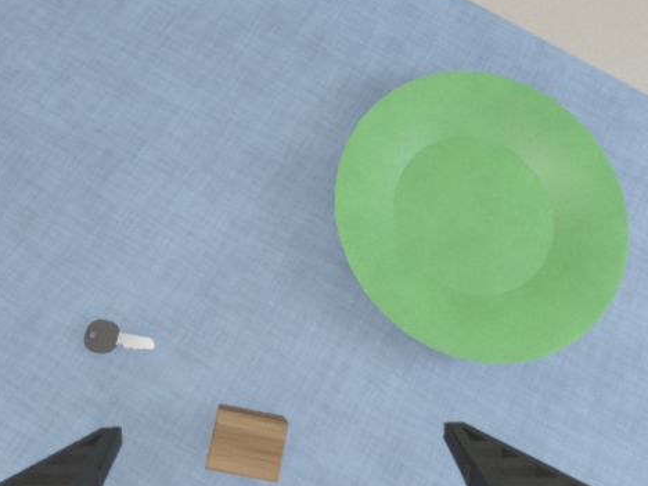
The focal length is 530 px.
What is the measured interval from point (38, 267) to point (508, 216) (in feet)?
0.960

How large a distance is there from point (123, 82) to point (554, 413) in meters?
0.337

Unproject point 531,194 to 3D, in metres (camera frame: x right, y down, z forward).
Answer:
(0.135, -0.032, 0.356)

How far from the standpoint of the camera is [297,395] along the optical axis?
1.018 feet

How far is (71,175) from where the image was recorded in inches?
12.37

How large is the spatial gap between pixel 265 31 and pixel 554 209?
8.93 inches

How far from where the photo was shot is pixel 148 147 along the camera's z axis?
326mm

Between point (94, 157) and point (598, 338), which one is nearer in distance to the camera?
point (94, 157)

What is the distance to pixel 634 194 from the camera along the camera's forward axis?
1.225 ft

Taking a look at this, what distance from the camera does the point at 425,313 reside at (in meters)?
0.319

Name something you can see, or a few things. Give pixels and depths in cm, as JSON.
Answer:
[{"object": "plate", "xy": [481, 218], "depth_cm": 34.7}, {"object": "key", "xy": [112, 338], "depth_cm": 29.6}, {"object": "block", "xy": [247, 443], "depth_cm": 26.8}]

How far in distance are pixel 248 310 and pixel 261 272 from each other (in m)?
0.024

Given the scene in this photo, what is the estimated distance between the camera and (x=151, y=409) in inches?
11.64

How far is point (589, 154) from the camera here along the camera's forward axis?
0.356 meters

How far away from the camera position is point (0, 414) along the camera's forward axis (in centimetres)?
28.2

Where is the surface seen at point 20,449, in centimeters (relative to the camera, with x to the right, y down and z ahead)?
(-16.4, 11.1, 28.1)
